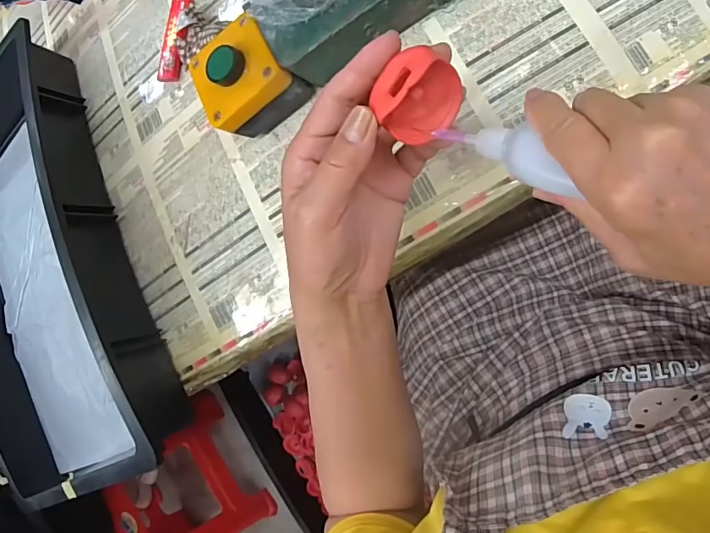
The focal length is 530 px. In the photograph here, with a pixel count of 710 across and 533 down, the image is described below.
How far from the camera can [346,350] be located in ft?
1.040

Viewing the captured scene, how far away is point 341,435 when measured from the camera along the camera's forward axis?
35.0 cm

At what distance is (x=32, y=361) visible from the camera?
563mm

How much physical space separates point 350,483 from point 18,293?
486 millimetres

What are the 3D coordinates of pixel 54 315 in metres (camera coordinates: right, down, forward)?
(-0.351, 0.065, 0.534)

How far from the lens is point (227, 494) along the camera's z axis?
4.344ft

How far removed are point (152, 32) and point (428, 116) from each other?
0.351m

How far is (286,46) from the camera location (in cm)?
33.6

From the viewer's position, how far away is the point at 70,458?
0.560 m

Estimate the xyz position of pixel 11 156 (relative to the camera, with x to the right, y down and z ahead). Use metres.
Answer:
(-0.459, -0.123, 0.566)

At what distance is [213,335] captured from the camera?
1.487 ft

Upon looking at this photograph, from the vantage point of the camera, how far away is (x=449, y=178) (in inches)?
14.20

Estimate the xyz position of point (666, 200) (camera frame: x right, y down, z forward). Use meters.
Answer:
(0.108, -0.021, 0.158)

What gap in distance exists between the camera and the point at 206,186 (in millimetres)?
442
